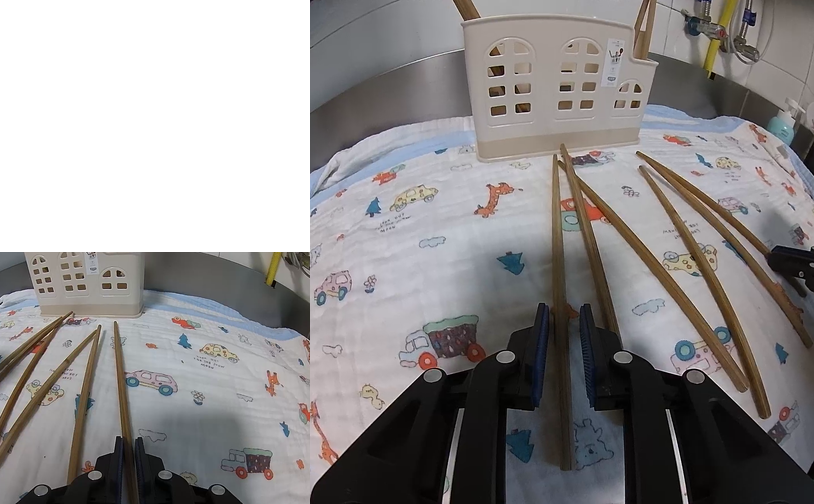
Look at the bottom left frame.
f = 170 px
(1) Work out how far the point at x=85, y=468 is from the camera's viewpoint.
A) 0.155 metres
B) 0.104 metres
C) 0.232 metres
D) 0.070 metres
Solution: B) 0.104 metres
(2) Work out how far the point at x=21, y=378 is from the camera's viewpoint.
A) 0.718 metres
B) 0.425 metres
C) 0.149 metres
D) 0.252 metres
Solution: C) 0.149 metres
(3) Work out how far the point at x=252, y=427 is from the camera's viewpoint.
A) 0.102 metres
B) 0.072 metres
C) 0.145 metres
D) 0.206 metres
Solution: C) 0.145 metres
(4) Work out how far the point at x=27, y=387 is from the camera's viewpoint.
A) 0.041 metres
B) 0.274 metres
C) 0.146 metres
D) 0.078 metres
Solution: C) 0.146 metres
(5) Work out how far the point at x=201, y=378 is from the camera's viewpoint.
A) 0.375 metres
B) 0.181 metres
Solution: B) 0.181 metres
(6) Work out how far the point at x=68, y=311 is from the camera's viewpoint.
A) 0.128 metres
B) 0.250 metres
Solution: B) 0.250 metres
